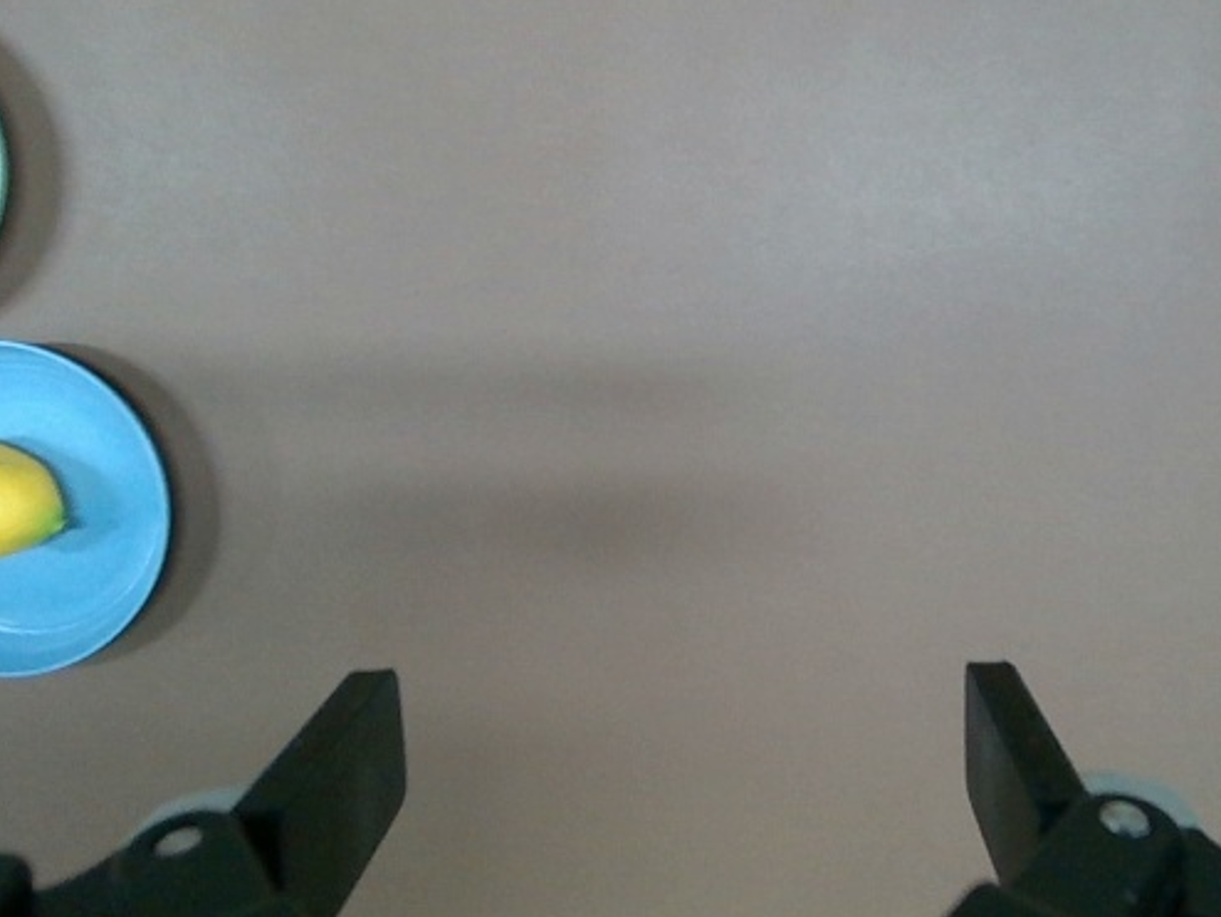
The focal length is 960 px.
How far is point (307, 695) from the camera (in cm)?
58.4
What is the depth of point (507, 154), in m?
0.552
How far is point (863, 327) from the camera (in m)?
0.555
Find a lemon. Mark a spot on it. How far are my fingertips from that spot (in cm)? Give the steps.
Where the fingertips would meet: at (687, 678), depth ≈ 16.4 cm
Lemon: at (1, 498), depth ≈ 53.1 cm
Forward = object depth - fingertip depth = 53.1 - 16.4 = 36.7 cm
Right of the fingertips ≈ -40.9 cm
Down from the fingertips ≈ 3.4 cm
Straight-line distance = sqrt(forward^2 + right^2 + down^2) = sqrt(36.7^2 + (-40.9)^2 + 3.4^2) = 55.1 cm
